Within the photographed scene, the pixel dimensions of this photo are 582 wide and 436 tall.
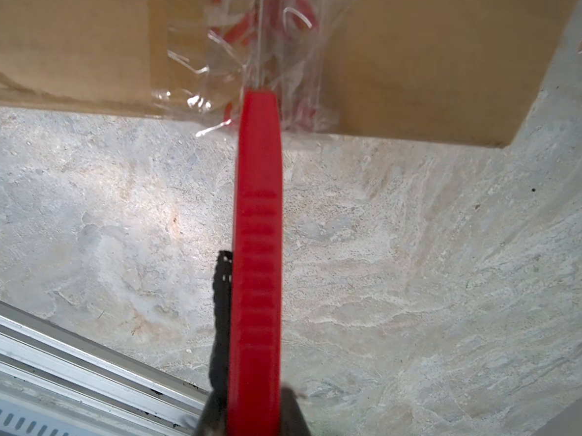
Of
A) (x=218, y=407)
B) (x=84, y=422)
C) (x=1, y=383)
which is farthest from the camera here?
(x=84, y=422)

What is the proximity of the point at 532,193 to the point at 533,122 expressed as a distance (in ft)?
0.192

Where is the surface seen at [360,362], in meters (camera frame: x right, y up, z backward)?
(0.067, -0.139, -0.352)

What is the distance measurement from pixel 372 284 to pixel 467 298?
0.329 ft

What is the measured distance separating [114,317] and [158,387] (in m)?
0.085

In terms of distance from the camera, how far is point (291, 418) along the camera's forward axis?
0.250 feet

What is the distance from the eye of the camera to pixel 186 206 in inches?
9.70

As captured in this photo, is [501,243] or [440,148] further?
[501,243]

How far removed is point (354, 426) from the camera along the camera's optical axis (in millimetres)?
392

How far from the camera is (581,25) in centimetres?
25.9

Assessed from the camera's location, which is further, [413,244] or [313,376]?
[313,376]

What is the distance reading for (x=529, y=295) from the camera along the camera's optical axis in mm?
358

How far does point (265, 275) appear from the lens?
0.077m

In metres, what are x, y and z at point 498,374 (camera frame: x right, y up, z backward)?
(0.223, -0.162, -0.400)

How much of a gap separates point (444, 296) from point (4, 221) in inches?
14.99

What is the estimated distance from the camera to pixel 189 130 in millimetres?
226

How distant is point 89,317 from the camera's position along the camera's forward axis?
26.5 cm
